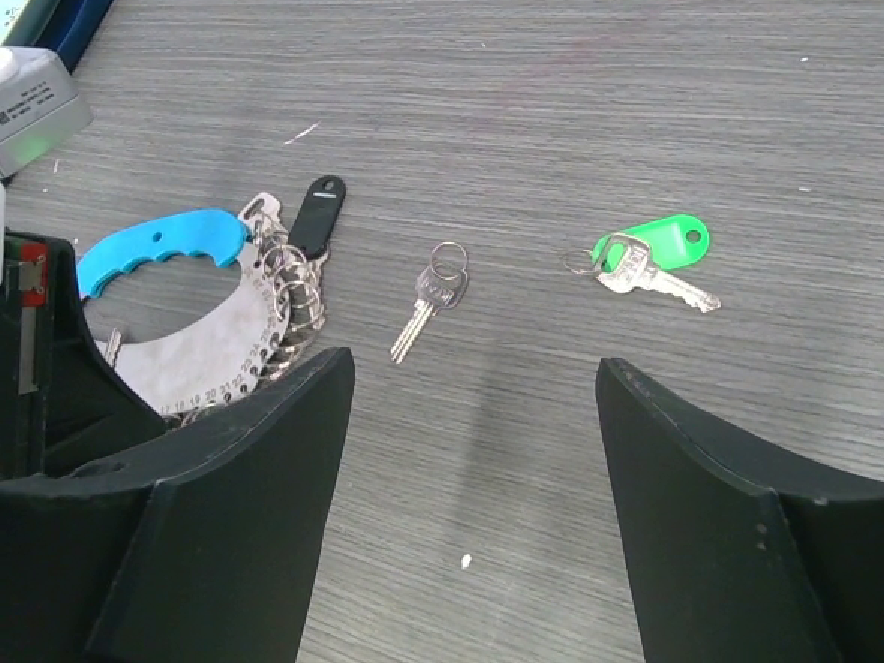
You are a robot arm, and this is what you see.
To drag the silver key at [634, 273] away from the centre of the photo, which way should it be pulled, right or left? right
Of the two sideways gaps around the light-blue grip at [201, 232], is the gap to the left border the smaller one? yes
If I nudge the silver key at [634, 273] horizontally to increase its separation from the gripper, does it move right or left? right
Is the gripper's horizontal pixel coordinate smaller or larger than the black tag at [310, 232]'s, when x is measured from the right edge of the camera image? smaller
